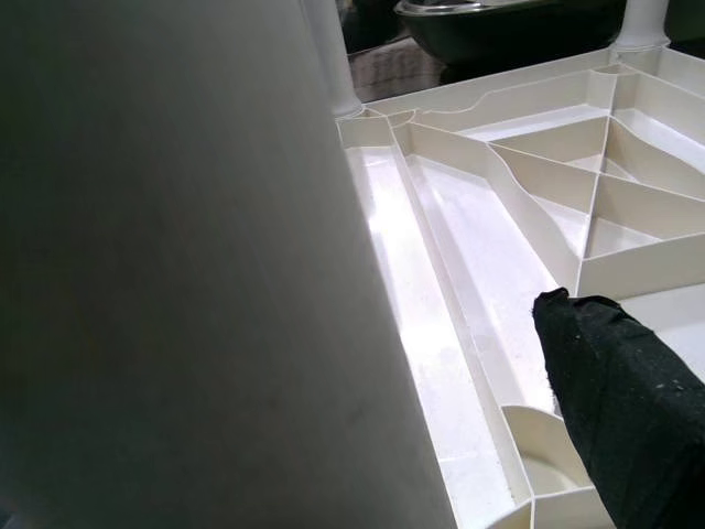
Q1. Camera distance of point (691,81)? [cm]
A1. 37.6 cm

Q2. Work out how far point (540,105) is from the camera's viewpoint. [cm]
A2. 42.5 cm

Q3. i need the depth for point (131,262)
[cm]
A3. 4.2 cm

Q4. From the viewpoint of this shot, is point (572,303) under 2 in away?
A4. no

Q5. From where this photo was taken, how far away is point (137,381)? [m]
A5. 0.064 m

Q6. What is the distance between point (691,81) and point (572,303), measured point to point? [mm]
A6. 410 mm

